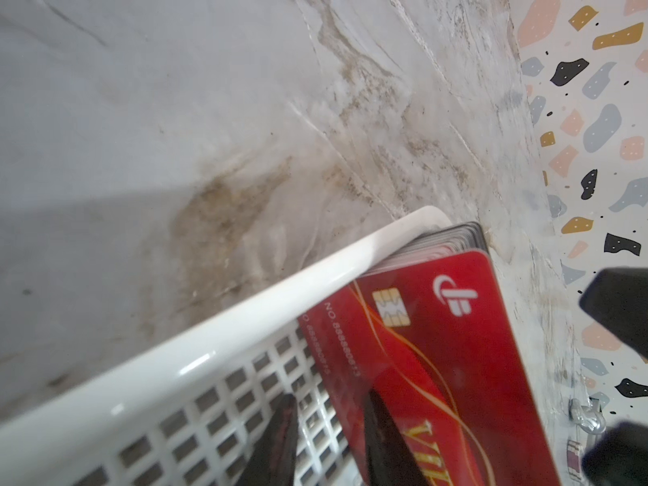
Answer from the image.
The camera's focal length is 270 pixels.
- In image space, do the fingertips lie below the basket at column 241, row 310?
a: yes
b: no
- a: yes
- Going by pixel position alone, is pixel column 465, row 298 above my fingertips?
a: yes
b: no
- a: yes
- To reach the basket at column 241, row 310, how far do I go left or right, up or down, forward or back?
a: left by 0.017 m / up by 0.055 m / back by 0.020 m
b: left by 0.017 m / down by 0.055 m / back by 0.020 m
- a: left by 0.017 m / up by 0.055 m / back by 0.020 m
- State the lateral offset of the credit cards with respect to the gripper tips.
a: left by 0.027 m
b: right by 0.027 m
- b: right by 0.027 m
